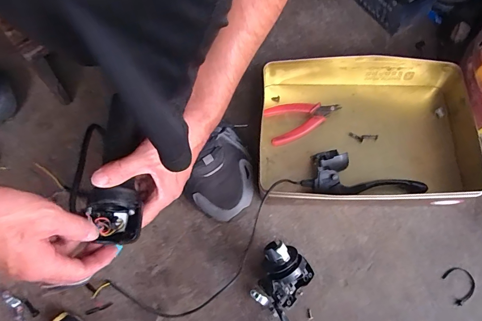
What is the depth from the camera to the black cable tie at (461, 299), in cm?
44.1
